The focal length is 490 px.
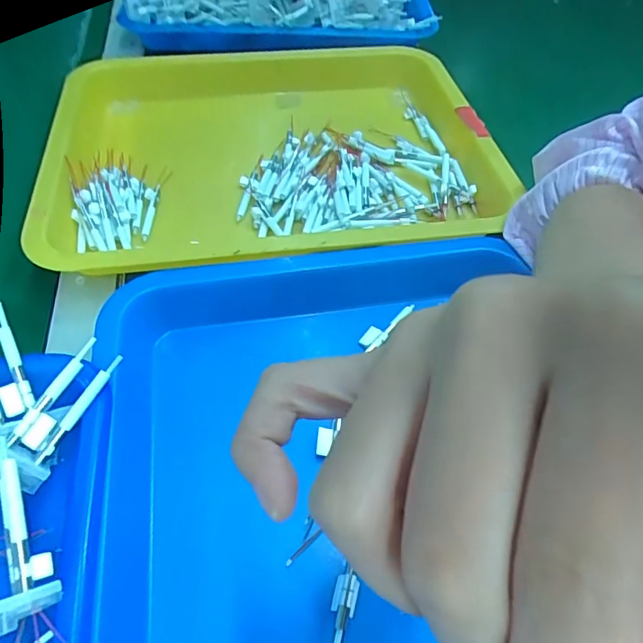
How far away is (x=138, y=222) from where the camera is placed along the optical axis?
346mm

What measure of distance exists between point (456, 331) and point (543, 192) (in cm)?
24.2

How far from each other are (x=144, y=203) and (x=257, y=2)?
0.267 meters

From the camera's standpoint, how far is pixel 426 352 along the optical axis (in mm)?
95

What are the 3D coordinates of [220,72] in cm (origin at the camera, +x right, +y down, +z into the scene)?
(-9.7, -24.0, 47.3)

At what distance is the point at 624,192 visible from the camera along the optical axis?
24.8 centimetres

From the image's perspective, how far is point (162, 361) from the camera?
0.280 meters

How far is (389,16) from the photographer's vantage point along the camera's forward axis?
51.1 cm

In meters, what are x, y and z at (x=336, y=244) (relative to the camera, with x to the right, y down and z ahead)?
(0.009, -0.048, 0.308)

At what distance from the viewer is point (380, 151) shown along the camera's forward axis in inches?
15.86

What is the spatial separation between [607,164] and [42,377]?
0.302 m

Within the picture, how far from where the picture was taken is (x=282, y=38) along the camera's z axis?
0.503 meters

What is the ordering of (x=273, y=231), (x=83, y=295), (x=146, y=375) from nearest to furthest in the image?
(x=146, y=375), (x=83, y=295), (x=273, y=231)

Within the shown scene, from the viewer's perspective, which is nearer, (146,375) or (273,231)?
(146,375)

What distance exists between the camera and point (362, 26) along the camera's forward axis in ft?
1.644

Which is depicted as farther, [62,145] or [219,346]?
[62,145]

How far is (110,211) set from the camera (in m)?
0.337

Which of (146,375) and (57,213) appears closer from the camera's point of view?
(146,375)

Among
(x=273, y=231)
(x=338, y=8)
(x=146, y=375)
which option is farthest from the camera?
(x=338, y=8)

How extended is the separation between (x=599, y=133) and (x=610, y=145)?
0.017m

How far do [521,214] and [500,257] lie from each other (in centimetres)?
3.0

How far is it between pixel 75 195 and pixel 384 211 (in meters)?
0.217

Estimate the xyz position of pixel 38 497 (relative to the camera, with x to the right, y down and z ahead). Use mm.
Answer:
(-119, 74, 206)
